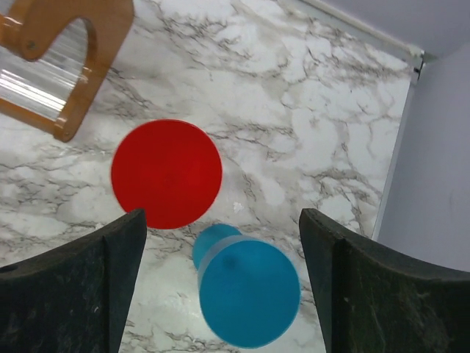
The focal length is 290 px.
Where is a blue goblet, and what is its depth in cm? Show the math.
Pixel: (248, 301)
Edge pixels: (199, 291), (298, 276)
Apparent size = sqrt((298 - 199)**2 + (291 - 276)**2) = 100 px
Actual size ~ 8.0 cm
Distance = focal length * actual size / apparent size = 290 * 8.0 / 100 = 23.2 cm
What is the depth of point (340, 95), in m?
0.44
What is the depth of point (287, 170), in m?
0.41
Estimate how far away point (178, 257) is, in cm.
37.5
